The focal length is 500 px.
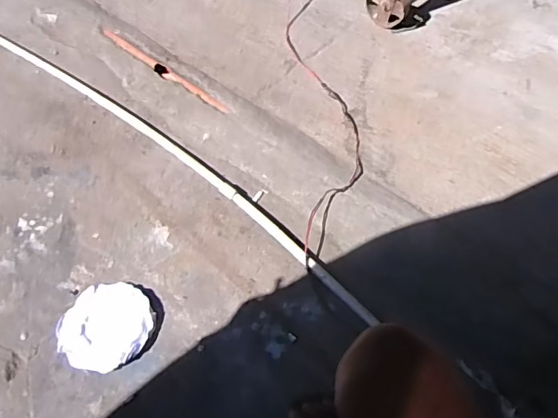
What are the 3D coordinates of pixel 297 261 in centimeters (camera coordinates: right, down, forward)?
(4.0, 10.9, 102.8)

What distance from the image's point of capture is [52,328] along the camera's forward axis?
923 millimetres

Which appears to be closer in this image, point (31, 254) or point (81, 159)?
point (31, 254)

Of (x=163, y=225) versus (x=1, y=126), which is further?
(x=1, y=126)

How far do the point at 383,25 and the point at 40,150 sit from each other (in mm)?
1027

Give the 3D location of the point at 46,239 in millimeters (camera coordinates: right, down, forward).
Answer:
(-471, 63, 1040)

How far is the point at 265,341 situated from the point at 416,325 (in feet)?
0.963

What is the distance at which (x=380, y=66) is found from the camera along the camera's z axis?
140.7cm

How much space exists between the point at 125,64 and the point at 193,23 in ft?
0.885

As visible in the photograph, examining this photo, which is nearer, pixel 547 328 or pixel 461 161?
pixel 547 328

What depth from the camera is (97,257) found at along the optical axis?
3.369 ft

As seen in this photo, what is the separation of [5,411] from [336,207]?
709 millimetres

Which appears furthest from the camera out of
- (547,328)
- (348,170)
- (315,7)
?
(315,7)

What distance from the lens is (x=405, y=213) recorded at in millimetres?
1091

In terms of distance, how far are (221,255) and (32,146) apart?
0.539 m

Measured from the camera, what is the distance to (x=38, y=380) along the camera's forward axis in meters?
0.867

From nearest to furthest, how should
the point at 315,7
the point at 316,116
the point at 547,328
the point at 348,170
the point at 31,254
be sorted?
1. the point at 547,328
2. the point at 31,254
3. the point at 348,170
4. the point at 316,116
5. the point at 315,7

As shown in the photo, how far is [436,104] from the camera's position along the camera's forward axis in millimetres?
1294

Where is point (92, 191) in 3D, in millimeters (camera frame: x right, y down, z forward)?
(-410, -40, 1119)

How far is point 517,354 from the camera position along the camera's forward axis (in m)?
0.900

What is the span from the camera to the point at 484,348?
2.998 feet

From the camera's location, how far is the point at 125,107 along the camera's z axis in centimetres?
128.3

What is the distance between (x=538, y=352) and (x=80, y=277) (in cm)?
88.5
